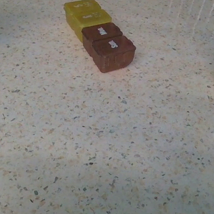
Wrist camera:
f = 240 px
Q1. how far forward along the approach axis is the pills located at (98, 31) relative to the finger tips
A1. Roughly 19.9 centimetres.

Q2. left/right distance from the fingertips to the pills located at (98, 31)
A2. Left: 1.3 centimetres.

